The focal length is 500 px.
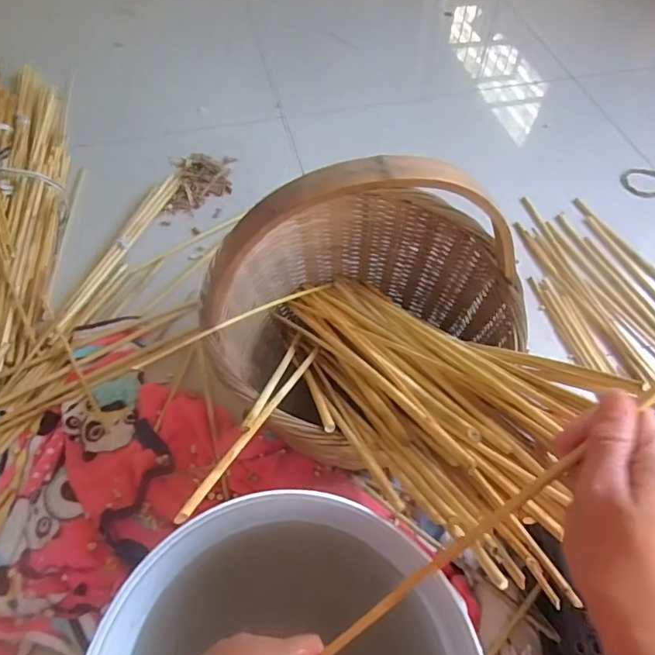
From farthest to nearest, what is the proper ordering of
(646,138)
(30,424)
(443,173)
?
1. (646,138)
2. (30,424)
3. (443,173)

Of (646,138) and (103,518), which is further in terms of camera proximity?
(646,138)

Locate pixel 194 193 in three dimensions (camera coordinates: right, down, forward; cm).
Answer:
(-29.1, -29.3, 109.3)

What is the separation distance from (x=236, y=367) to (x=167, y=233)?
0.460 meters

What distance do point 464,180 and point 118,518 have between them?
2.066 feet

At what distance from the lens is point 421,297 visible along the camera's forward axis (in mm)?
855

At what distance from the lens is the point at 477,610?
630mm

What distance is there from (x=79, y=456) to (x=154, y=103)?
952mm

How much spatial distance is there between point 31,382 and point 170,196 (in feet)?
1.567

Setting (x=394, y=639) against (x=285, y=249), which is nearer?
(x=394, y=639)

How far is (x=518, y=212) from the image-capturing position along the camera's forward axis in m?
1.086

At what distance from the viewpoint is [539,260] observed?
100.8 centimetres

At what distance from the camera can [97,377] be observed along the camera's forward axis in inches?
32.34

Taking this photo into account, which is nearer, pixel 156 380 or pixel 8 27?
pixel 156 380

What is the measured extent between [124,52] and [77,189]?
2.030 ft

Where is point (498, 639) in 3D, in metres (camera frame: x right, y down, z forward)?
(0.207, 0.376, 0.604)

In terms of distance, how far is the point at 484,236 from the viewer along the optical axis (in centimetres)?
70.5

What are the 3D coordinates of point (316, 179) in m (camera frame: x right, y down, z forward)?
(-0.011, -0.146, 0.495)

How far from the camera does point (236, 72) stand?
1.393 metres

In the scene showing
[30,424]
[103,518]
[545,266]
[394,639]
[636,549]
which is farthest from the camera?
[545,266]

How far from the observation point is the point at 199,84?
1.368 m

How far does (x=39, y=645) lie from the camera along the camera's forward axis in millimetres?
616

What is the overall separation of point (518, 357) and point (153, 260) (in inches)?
29.06
